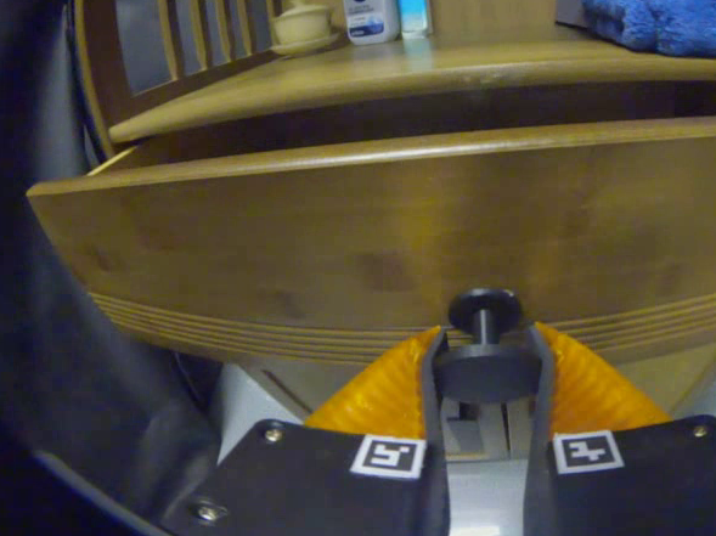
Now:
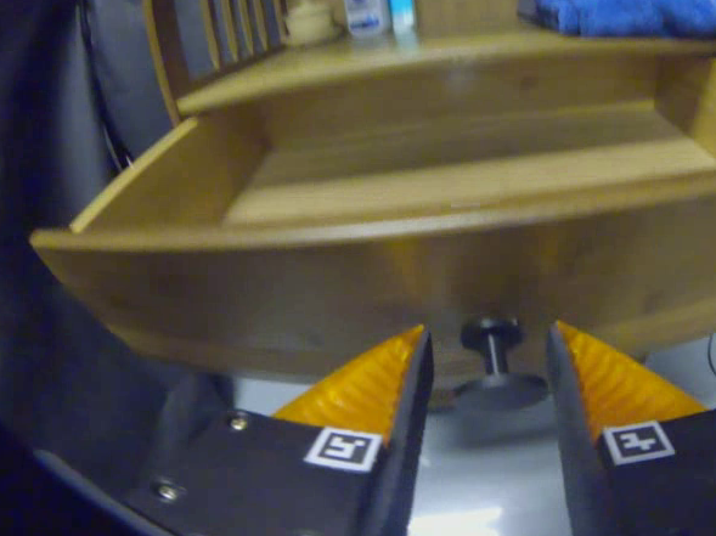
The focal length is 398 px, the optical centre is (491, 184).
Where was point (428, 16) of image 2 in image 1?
[446, 21]
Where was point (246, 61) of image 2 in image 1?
[219, 71]
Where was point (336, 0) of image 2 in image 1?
[334, 0]
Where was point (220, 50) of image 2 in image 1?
[181, 58]
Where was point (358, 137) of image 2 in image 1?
hidden
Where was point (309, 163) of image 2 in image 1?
hidden
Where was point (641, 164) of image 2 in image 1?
out of view
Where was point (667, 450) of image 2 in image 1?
on the gripper
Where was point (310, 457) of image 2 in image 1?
on the gripper
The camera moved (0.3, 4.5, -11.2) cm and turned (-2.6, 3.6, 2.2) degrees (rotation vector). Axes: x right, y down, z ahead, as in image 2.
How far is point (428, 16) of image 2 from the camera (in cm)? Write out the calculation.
In image 1: (446, 21)
Lens distortion: too large to triangulate
Estimated depth: about 59.4 cm
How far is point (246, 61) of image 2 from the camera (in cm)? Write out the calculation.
In image 1: (219, 71)
Lens distortion: too large to triangulate
Estimated depth: about 41.6 cm
